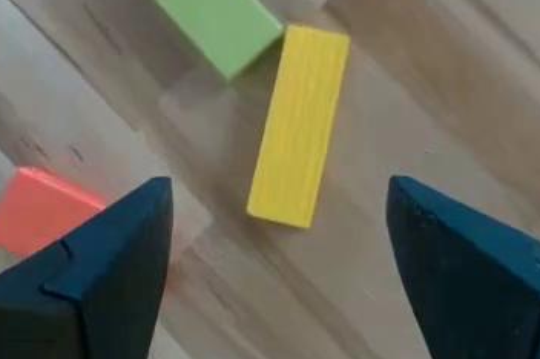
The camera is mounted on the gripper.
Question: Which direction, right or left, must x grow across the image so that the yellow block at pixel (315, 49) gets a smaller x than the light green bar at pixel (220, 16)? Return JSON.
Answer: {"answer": "left"}

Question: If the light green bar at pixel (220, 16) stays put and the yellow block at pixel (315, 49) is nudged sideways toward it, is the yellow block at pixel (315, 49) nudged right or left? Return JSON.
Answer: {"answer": "left"}

